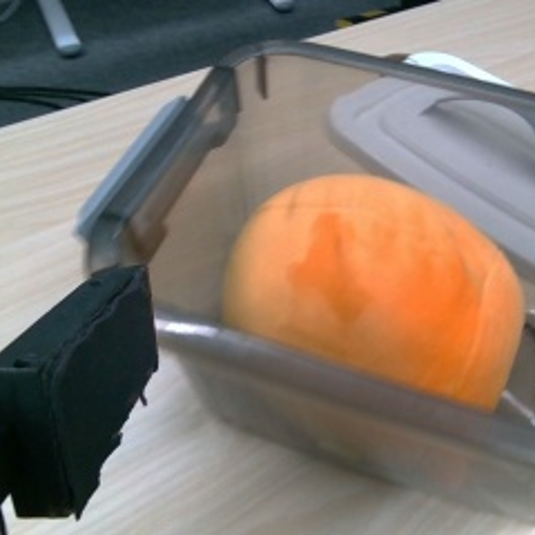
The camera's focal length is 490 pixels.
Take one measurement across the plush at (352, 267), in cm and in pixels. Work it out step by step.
Physical size ≈ 12.9 cm
Edges: (242, 230), (522, 325)
Apparent size = √((522 - 242)² + (325 - 230)²) = 296 px
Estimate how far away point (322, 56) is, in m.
0.226
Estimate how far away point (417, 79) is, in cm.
22.3
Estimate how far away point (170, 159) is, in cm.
18.9
